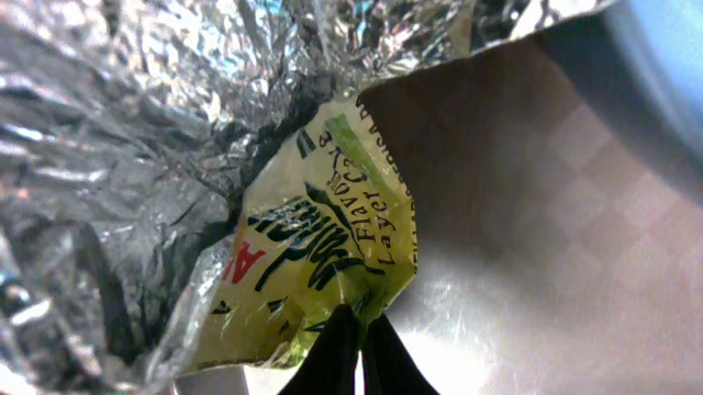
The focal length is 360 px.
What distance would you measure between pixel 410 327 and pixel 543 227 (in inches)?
1.74

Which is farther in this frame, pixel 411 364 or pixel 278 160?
pixel 278 160

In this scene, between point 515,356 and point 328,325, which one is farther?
point 515,356

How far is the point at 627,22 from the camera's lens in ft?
0.26

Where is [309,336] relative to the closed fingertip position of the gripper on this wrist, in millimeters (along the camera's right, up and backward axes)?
(-11, -4, -2)

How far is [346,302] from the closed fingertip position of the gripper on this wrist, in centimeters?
0.6

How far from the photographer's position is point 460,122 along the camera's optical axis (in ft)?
0.28

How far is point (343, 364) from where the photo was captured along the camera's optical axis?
70mm

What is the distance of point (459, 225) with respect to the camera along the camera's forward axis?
91 millimetres

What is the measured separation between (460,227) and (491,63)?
40 millimetres

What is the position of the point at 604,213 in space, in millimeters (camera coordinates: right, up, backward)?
(64, -4, -91)

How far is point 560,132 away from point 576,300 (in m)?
0.05

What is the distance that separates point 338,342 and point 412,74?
6.1 centimetres

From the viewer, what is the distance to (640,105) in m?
0.08

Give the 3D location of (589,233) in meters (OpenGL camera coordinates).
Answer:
(0.061, -0.009, -0.092)

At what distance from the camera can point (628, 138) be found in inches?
3.40

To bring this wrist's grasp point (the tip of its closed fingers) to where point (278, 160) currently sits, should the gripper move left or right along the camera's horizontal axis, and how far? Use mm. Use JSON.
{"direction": "left", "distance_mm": 17}

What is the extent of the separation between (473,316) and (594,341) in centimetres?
3.7

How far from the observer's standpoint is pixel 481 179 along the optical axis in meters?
0.09

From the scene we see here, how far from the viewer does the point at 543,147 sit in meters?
0.09

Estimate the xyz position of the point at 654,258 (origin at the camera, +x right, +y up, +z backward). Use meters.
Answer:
(0.080, -0.016, -0.095)

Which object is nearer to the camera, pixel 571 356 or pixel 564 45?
pixel 564 45

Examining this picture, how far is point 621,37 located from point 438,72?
4.2 cm

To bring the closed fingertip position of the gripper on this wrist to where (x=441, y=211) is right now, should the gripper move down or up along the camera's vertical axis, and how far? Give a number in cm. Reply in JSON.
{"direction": "up", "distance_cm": 3.0}

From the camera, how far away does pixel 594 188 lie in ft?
0.29
